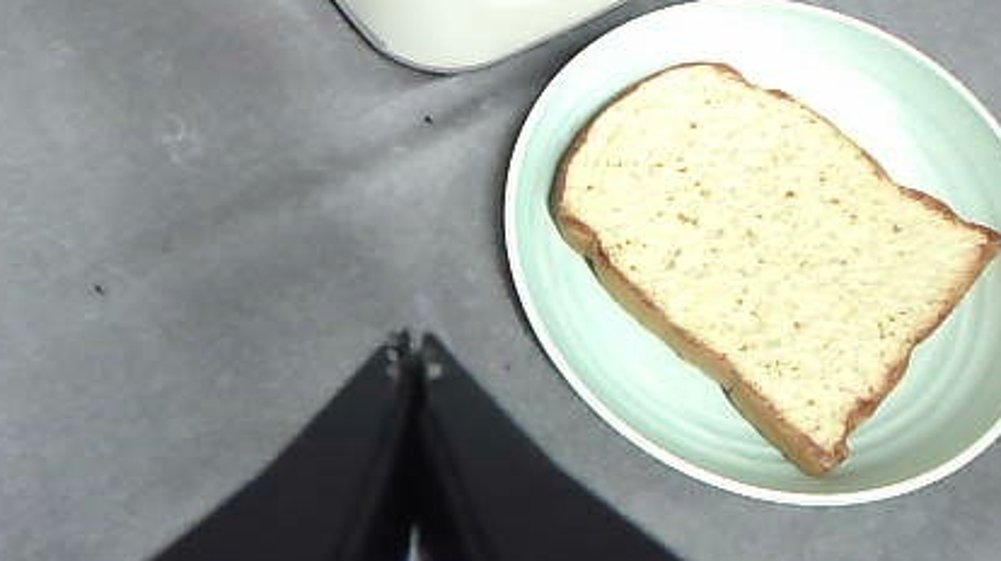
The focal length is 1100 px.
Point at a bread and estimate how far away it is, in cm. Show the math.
Location: (719, 206)
Edges: (592, 121), (908, 356)
Span in pixels = √((908 - 592)² + (356 - 121)²) = 394 px
Real span ≈ 13.9 cm
Depth = focal length × real span / span in pixels = 1100 × 13.9 / 394 = 38.8 cm
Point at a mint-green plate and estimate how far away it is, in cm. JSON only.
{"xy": [854, 73], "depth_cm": 45.2}
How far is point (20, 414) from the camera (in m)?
0.407
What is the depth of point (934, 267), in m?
0.395
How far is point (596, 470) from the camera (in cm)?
39.6
